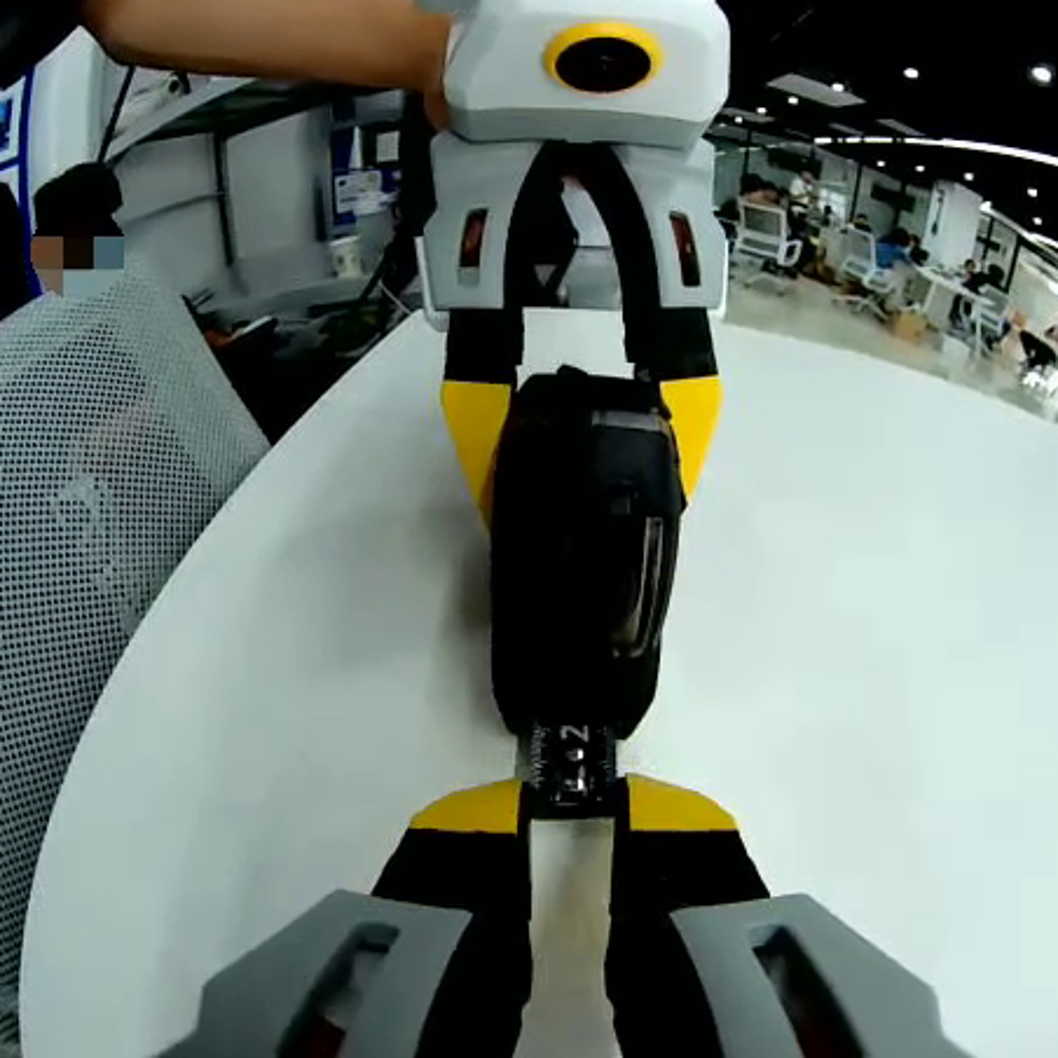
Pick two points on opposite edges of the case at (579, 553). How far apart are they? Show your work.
True size ≈ 4.4 cm
Endpoints: (489, 544), (676, 564)
Size in the image = sqrt((676 - 489)^2 + (564 - 544)^2) = 188 px
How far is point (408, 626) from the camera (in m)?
0.167
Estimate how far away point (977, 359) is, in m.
3.197
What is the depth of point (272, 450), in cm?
24.7
